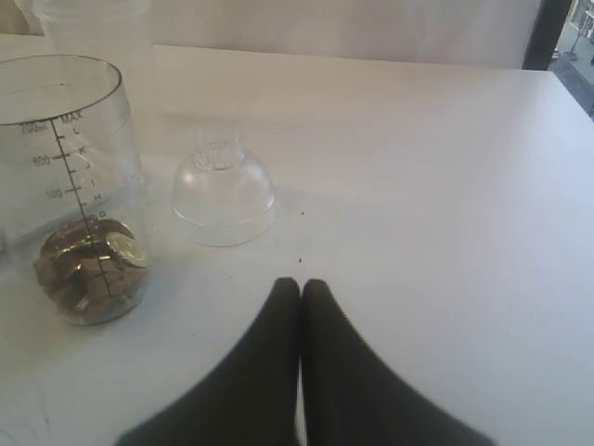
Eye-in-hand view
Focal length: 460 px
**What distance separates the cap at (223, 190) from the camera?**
34.6 cm.

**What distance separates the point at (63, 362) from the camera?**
27.9 cm.

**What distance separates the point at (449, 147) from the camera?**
49.9 cm.

